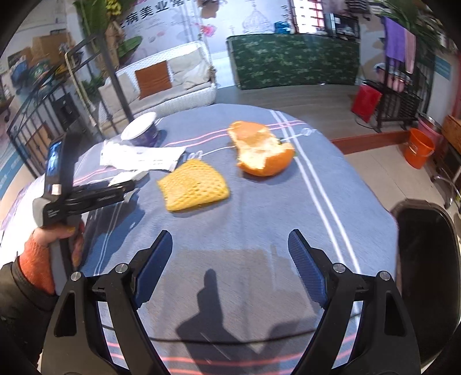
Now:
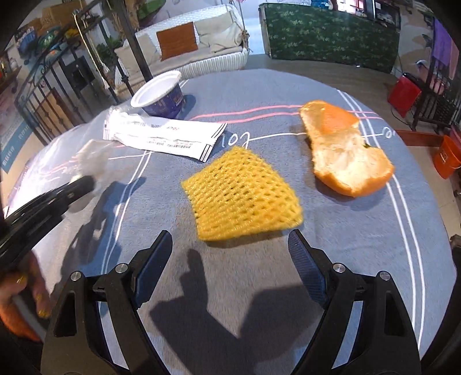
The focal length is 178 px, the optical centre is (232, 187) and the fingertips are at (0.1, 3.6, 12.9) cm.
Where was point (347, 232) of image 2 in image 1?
[262, 197]
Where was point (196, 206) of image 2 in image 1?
[165, 194]
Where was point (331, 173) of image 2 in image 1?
[244, 162]
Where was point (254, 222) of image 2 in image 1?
[199, 198]
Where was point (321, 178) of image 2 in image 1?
[243, 168]
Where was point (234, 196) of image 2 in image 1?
[188, 186]
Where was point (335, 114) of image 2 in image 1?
[246, 127]
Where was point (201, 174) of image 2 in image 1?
[169, 176]
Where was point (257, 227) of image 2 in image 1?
[201, 200]
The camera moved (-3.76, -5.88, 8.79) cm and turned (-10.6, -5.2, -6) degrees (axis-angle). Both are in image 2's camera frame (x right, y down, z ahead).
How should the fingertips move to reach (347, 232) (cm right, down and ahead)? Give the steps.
Match in image 1: (262, 197)
Lens distortion: too large to triangulate
Estimated depth ≈ 12.0 cm
Right of the camera ≈ 9.3 cm
Down from the camera ≈ 3.7 cm
Offset = (right, down, depth) − fingertips = (9.3, 3.7, 12.0) − (0.1, 3.6, 12.9) = (9.2, 0.1, -0.9) cm
Would the fingertips close on that exact spot? no
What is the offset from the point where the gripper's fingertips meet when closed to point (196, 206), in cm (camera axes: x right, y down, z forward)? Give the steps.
Match in image 1: (165, 194)
Lens distortion: small
Without the rotation = (165, 194) rotated by (10.6, 5.2, 6) degrees = (183, 155)
Parallax in y = 155 − 206 = -51 px
Pixels from centre = 155 − 187 = -32 px
Depth = (focal length × move down − pixels from centre × move ahead) ÷ parallax = (178 × (-5.88) − (-32) × 8.79) ÷ (-51) = (-1046.64 − (-281.28)) ÷ (-51) = -765.36 ÷ (-51) = 15.0 cm
Right of the camera = (x − centre x) × depth ÷ focal length = (196 − 232) × 15.0 ÷ 178 = -3.0 cm
Down from the camera = (y − centre y) × depth ÷ focal length = (206 − 187) × 15.0 ÷ 178 = 1.6 cm
Offset = (right, down, depth) − fingertips = (-3.0, 1.6, 15.0) − (0.1, 3.6, 12.9) = (-3.1, -2.0, 2.1) cm
Would the fingertips close on that exact spot? no
